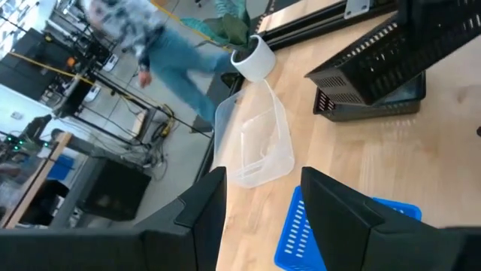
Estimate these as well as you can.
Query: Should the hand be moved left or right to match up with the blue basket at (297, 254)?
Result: right
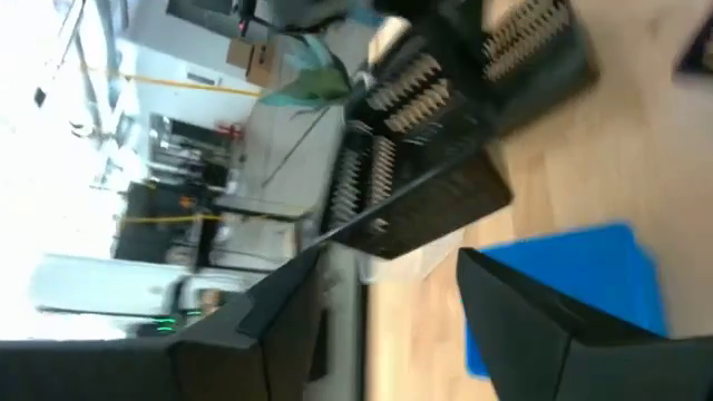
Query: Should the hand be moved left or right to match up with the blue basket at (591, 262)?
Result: right
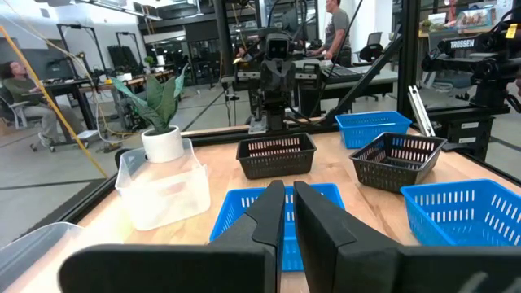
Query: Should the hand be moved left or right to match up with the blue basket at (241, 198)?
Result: left
